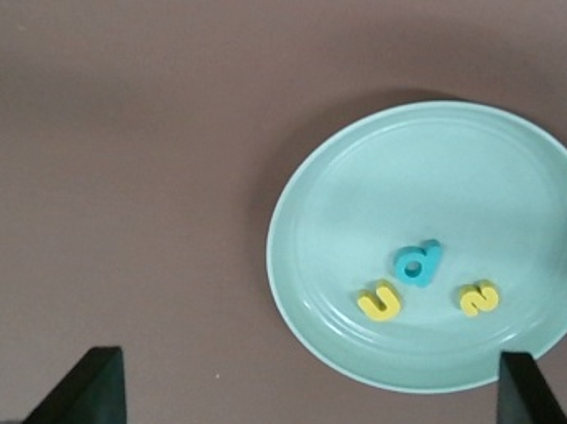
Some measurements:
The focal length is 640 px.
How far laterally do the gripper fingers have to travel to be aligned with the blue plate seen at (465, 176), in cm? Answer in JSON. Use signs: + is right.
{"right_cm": 7.6}
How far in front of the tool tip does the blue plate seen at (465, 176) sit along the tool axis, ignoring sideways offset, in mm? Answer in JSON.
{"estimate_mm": 215}
